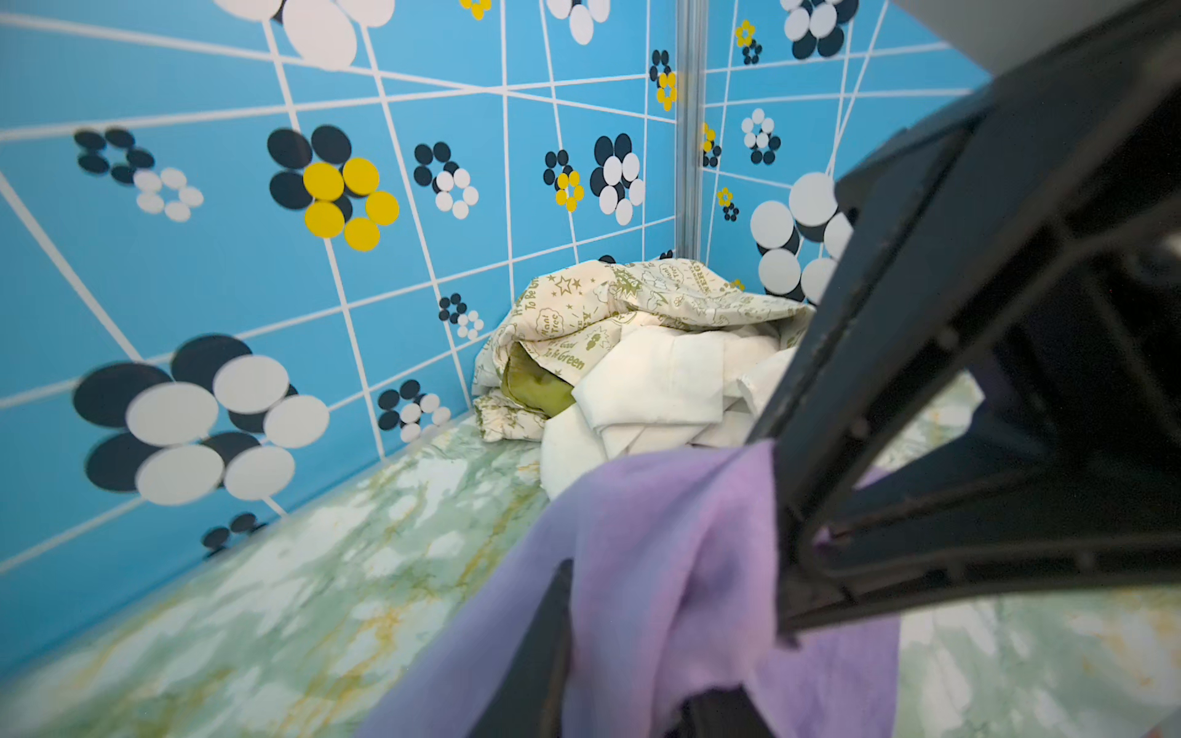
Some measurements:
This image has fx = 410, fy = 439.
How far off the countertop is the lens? 34cm.
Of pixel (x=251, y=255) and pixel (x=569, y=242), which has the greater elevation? Pixel (x=251, y=255).
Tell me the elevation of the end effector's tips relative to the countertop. 24cm.
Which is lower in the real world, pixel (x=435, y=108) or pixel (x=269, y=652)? Pixel (x=269, y=652).
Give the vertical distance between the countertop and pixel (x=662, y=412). 6cm.
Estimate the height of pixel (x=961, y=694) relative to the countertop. 0cm.
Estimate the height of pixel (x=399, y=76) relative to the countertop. 36cm.
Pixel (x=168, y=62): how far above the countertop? 37cm.
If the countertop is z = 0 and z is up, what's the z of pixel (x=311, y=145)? 31cm.
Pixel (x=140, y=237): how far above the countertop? 26cm.
